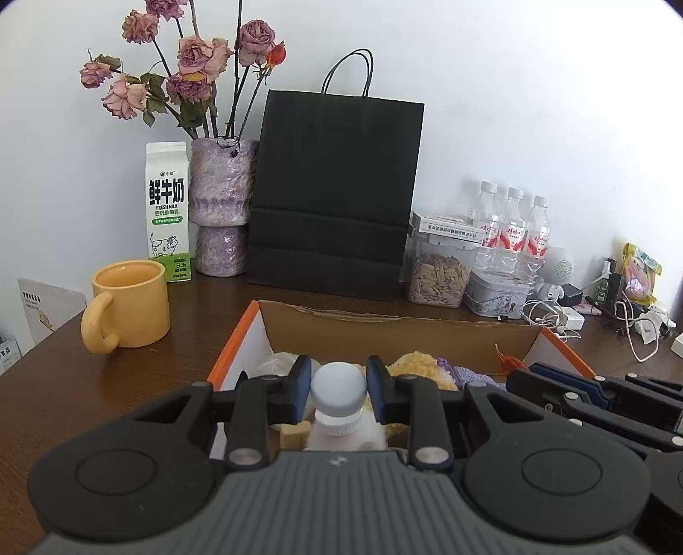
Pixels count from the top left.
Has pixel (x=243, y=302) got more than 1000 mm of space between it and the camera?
No
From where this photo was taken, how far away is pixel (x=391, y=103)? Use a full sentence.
Pixel (x=391, y=103) lies at roughly 427 mm from the camera.
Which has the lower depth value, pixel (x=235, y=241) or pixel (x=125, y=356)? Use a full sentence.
Pixel (x=235, y=241) and pixel (x=125, y=356) differ in depth, and the closer of them is pixel (x=125, y=356).
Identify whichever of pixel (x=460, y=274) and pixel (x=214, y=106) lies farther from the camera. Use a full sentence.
Looking at pixel (x=460, y=274) and pixel (x=214, y=106), the one further back is pixel (x=460, y=274).
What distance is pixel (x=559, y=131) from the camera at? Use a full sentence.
Pixel (x=559, y=131) has a depth from the camera of 504 mm.
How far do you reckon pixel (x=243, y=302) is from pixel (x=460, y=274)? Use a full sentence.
Measured point to point, pixel (x=243, y=302) and pixel (x=460, y=274) are 351 mm apart.
